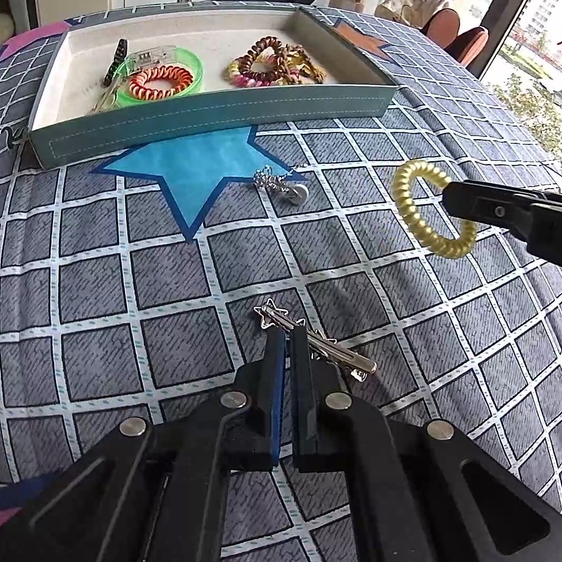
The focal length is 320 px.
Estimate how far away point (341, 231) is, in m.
0.194
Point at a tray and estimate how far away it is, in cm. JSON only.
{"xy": [215, 32], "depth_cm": 31.5}
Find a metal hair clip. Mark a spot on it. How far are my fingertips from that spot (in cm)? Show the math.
Where the fingertips would meet: pixel (289, 337), depth ≈ 13.1 cm
Metal hair clip: pixel (264, 179), depth ≈ 19.7 cm
Ahead = object depth - fingertip depth = 19.7 - 13.1 = 6.6 cm
Right of the fingertips ≈ -1.5 cm
Down from the fingertips ≈ -8.1 cm
Distance = √(ahead² + right² + down²) = √(6.6² + (-1.5)² + (-8.1)²) = 10.6 cm
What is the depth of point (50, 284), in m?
0.138
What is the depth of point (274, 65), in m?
0.270
